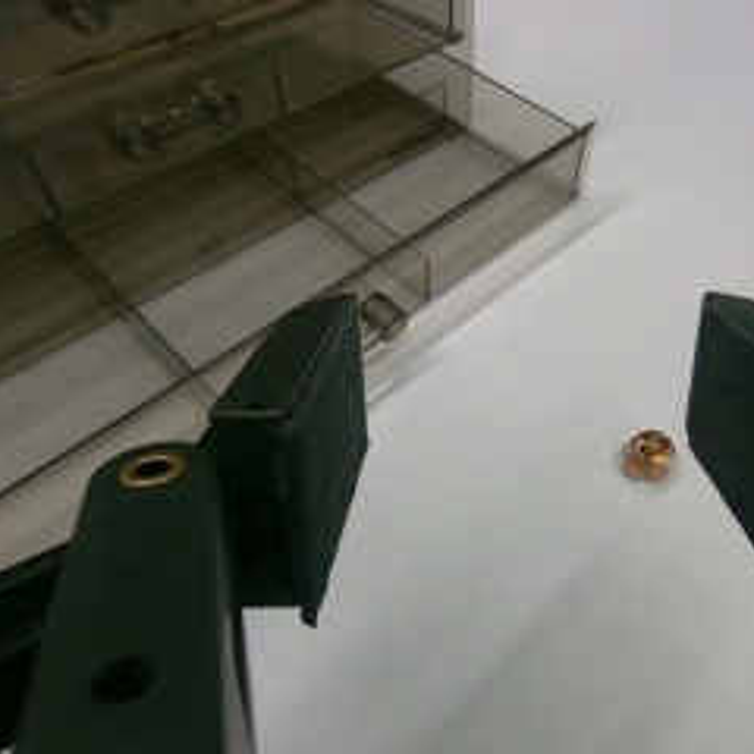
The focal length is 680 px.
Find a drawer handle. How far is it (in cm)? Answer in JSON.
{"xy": [136, 133], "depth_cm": 18.0}
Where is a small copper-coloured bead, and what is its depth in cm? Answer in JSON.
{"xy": [648, 447], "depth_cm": 17.6}
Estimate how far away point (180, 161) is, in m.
0.213
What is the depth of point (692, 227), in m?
0.243
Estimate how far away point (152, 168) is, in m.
0.189
